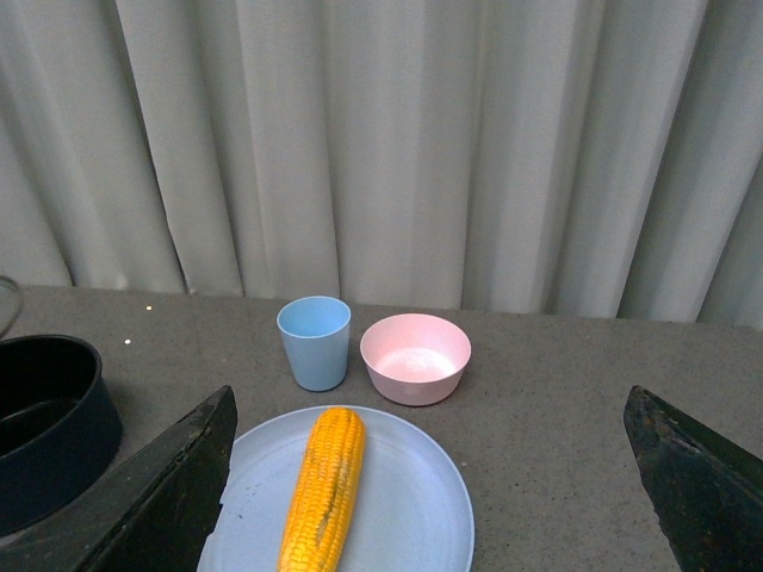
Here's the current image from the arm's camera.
Question: To get the tool pointing straight at the corn, which way do I go and by how much?
[A] 5cm left and 23cm down [B] 5cm left and 23cm up [C] 5cm right and 23cm down [D] 5cm right and 23cm up
Answer: [A]

Question: how far till the fingertips are even with the corn
[A] 7cm [B] 13cm
Answer: [B]

